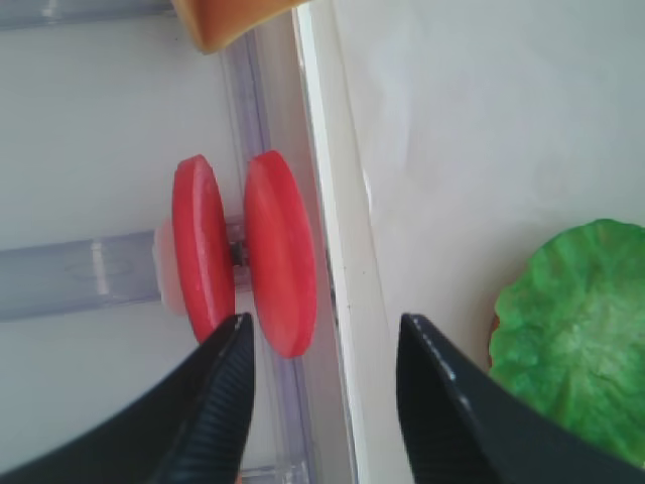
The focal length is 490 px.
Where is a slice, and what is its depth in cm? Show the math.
Pixel: (276, 222)
Opposite edges: (268, 153), (294, 356)
Size in the image = √((294 - 268)² + (356 - 153)²) = 205 px
Physical size ≈ 7.7 cm
Depth = focal length · physical size / size in the image = 490 · 7.7 / 205 = 18.4 cm
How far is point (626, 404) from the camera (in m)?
0.242
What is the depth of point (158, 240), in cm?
18.7
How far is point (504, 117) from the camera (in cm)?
25.3
